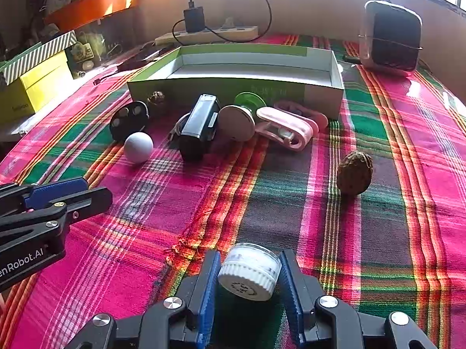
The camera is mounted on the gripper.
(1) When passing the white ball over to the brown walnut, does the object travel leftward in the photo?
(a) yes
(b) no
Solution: b
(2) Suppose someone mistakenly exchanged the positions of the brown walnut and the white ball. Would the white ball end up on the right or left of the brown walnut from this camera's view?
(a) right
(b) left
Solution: a
